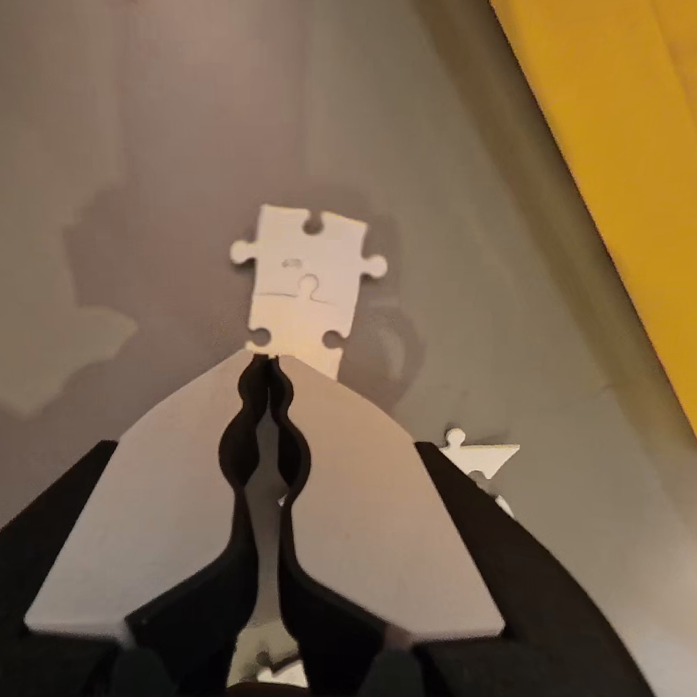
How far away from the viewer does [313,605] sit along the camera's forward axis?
0.213ft

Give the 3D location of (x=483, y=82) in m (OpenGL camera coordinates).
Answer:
(0.033, 0.069, -0.148)

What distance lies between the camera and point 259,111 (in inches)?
5.31

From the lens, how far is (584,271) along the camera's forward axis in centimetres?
16.6

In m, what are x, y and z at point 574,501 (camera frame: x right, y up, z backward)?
(0.077, -0.057, -0.184)

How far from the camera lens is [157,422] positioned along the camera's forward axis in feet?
0.305

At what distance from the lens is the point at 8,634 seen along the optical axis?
2.03 inches

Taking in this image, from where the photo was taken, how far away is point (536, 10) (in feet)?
0.421

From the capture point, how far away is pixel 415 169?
0.148 meters

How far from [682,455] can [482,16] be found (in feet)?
0.506

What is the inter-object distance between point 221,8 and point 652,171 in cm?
10.7

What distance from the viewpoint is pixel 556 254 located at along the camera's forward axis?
0.534 feet

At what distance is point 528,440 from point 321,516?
0.116 m

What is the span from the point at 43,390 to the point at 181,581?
10.0 centimetres

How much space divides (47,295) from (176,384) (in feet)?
0.144

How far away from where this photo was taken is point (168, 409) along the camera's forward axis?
9.7 centimetres

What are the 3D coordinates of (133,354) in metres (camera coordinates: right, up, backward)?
(-0.065, -0.003, -0.138)
